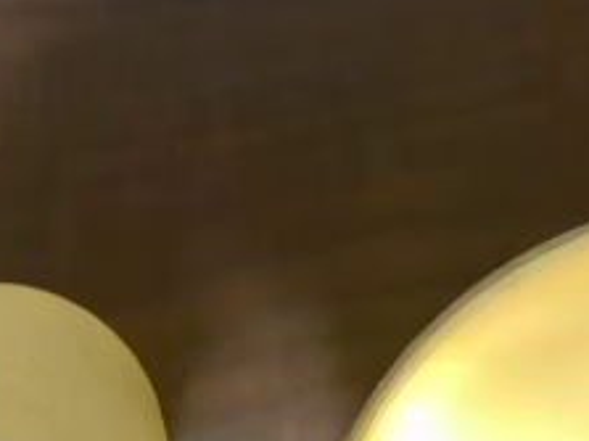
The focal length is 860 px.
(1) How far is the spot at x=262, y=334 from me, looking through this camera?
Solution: Close to 16.4 cm.
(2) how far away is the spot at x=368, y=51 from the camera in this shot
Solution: Its depth is about 17.0 cm.
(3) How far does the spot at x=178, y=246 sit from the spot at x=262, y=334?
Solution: The distance is about 2.3 cm.
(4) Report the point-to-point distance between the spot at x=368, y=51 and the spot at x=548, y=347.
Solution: Somewhere around 6.5 cm.
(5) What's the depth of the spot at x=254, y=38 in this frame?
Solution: Somewhere near 16.9 cm.
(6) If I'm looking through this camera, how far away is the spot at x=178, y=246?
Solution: Close to 16.5 cm.
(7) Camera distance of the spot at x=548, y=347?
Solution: Maybe 16.4 cm.
